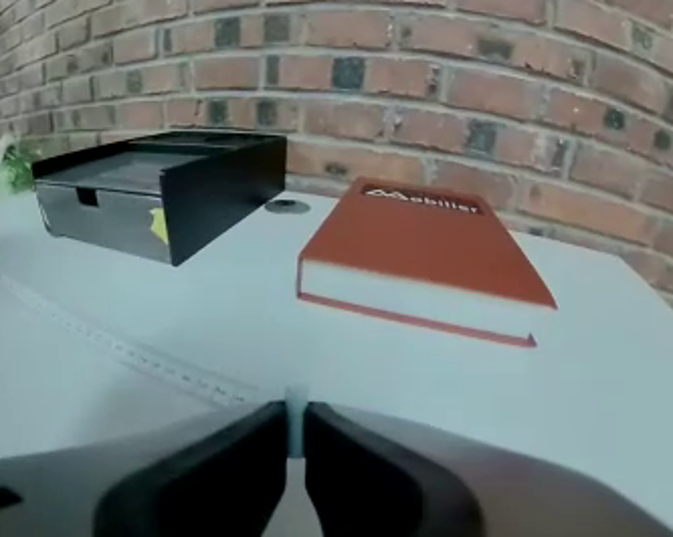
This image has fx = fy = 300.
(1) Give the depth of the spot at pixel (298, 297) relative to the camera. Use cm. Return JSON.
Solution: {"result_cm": 21.5}
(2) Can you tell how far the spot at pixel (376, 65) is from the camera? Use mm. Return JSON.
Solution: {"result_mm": 340}
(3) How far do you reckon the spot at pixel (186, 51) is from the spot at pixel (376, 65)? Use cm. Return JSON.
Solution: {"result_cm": 29.1}
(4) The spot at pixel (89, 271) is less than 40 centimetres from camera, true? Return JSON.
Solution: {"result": true}
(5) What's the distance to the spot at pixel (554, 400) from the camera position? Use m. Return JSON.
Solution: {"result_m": 0.154}
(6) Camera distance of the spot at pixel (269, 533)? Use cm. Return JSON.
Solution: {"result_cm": 8.9}
